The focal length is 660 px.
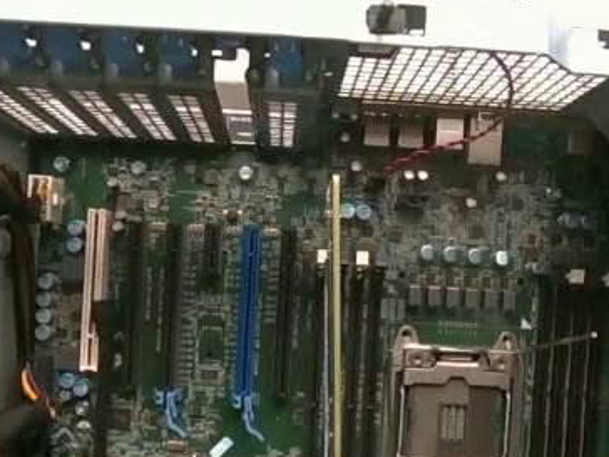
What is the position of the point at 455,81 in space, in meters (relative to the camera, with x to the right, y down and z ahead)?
(0.067, -0.064, 0.300)

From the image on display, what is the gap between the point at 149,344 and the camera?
35.4cm

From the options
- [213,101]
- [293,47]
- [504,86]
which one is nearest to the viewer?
[293,47]

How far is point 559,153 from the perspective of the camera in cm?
36.9

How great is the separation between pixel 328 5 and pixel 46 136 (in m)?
0.203

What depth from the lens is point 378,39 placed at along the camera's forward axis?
8.72 inches

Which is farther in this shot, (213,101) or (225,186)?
(225,186)

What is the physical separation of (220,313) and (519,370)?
0.168 meters

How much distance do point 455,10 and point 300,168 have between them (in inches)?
6.25

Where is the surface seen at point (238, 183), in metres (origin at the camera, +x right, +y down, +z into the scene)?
(-0.036, -0.024, 0.365)

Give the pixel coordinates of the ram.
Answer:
(335, 357)

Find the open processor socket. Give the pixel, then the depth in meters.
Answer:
[450, 422], 0.353 meters

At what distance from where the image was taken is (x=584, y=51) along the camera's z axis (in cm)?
23.7

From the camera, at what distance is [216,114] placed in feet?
0.984

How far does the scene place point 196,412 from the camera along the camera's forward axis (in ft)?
1.150

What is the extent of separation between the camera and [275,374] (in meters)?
0.351

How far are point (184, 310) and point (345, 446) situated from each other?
0.115m

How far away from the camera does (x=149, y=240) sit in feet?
1.180
